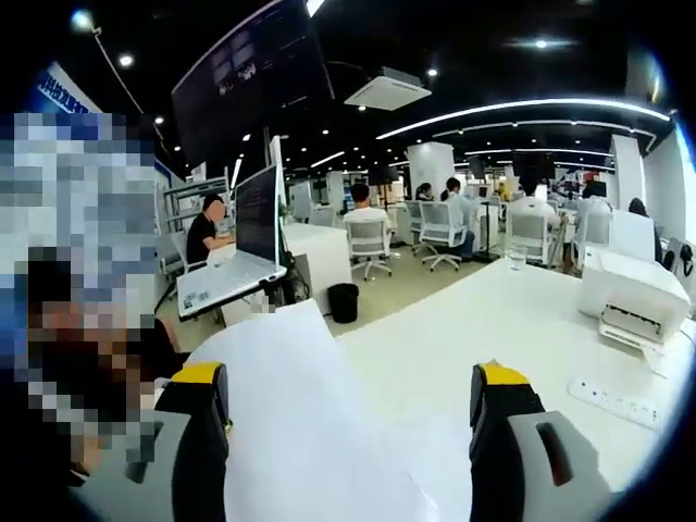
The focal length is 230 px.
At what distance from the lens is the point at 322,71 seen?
0.337 m

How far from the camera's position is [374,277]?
2.784 m

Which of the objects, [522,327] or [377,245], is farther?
[377,245]

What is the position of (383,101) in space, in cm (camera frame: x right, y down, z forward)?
(49.3, -231.6, 265.6)

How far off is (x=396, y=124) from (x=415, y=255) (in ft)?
8.977

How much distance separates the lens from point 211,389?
72 millimetres

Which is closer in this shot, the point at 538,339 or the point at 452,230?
the point at 538,339

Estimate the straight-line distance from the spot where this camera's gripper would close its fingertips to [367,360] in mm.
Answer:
297

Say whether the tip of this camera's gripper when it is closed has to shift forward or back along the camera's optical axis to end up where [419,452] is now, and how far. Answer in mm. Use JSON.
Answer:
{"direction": "forward", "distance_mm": 73}

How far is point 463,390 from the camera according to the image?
11.19 inches

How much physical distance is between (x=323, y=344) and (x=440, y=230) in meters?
2.764

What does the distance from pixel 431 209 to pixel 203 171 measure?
4133mm

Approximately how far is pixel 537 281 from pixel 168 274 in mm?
4544

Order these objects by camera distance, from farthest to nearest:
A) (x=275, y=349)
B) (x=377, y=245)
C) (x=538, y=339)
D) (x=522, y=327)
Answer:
(x=377, y=245)
(x=522, y=327)
(x=538, y=339)
(x=275, y=349)

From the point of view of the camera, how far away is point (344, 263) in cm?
197.3

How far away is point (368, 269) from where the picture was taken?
2714mm

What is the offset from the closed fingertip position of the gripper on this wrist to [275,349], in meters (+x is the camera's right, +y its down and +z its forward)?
(-0.081, 0.027, 0.074)

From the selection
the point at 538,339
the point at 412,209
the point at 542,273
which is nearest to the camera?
the point at 538,339

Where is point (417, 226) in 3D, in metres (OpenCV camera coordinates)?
(1.003, -0.546, 3.245)

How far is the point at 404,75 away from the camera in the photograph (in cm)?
207.5

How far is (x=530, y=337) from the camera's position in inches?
13.88

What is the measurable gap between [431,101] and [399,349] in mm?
4084

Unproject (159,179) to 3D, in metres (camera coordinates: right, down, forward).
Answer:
(-3.716, -1.648, 3.127)

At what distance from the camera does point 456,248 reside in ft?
9.382

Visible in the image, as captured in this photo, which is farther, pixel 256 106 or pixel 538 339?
pixel 256 106

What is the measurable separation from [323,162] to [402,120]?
1974 mm

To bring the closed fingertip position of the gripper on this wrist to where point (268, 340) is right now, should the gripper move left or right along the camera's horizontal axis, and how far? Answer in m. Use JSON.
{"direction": "left", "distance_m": 0.090}
